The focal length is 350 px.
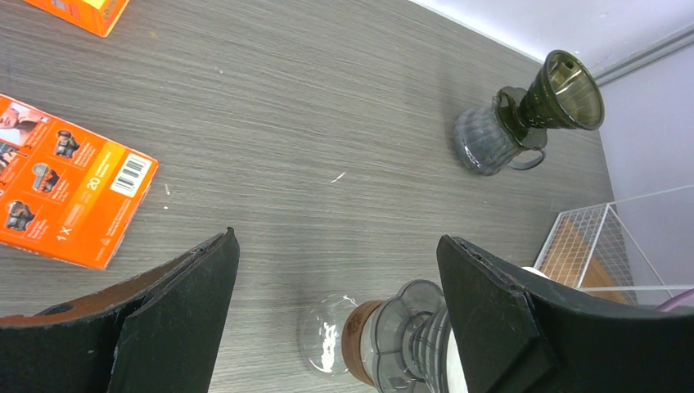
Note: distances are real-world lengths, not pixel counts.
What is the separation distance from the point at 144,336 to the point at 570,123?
46.0 cm

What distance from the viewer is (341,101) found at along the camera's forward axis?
0.459m

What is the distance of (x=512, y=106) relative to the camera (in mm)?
465

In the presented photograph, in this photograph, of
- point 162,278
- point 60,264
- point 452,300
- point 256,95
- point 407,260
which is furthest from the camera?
point 407,260

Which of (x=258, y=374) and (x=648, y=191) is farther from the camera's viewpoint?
(x=648, y=191)

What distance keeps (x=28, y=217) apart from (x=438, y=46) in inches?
22.66

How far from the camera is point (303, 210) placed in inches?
15.60

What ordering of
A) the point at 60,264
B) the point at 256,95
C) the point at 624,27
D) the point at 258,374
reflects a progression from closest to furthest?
the point at 60,264
the point at 258,374
the point at 256,95
the point at 624,27

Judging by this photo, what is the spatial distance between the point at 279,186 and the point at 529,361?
33.6cm

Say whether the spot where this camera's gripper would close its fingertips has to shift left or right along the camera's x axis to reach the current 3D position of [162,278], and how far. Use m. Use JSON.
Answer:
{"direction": "left", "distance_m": 0.046}

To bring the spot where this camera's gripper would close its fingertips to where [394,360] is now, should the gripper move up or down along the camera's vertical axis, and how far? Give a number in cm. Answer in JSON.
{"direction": "down", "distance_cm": 9.7}

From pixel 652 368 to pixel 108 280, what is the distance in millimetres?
347

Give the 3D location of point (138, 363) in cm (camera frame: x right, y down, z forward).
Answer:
(-4.5, 3.6, 7.5)

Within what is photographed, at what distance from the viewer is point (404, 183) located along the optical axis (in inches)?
18.83

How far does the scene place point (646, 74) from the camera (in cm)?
75.6

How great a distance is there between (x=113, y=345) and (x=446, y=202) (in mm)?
479

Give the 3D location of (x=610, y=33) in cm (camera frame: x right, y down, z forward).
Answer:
(53.0, -32.9, 70.5)

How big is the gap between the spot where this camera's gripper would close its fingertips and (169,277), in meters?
0.071

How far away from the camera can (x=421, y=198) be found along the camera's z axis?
48.6cm

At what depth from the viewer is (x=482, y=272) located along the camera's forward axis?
0.102 meters

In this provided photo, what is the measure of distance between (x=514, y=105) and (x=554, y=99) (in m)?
0.069

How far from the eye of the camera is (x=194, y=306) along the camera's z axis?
0.340ft

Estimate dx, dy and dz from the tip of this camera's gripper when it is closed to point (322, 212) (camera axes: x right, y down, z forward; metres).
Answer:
(-0.025, -0.001, 0.258)

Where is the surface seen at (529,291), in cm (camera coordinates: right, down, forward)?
(4.3, 2.2, 8.2)

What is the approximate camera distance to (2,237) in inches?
9.86

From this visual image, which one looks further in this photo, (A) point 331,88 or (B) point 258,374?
(A) point 331,88

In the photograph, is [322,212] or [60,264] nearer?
[60,264]
